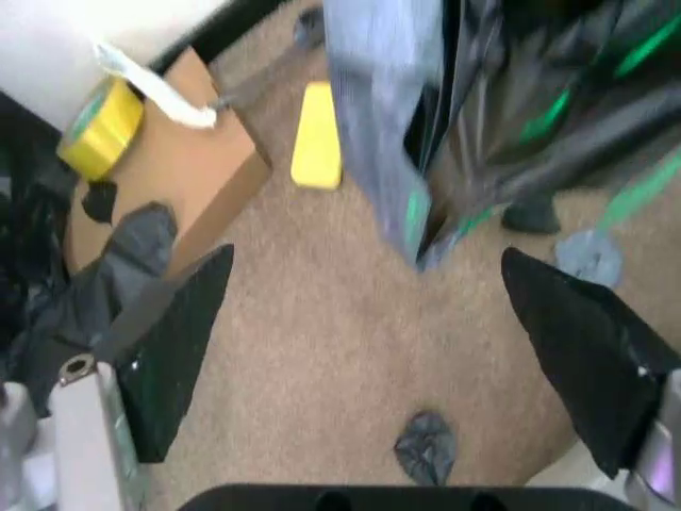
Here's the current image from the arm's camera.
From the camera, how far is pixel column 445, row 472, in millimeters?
I'd estimate 370 millimeters.

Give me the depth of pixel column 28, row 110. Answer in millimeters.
Estimated at 496 millimeters.

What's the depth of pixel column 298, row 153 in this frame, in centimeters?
About 47.5 centimeters from the camera.

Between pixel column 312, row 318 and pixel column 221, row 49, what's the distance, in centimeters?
I get 36.9 centimeters.

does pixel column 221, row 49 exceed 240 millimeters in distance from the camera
yes

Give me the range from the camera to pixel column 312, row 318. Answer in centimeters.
Depth: 44.4 centimeters.

